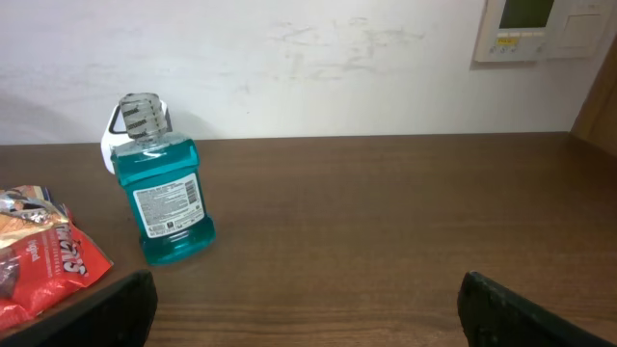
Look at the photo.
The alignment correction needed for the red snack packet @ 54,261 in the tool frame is 24 cm to the left and 13 cm down.
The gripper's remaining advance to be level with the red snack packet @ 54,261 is 16 cm.
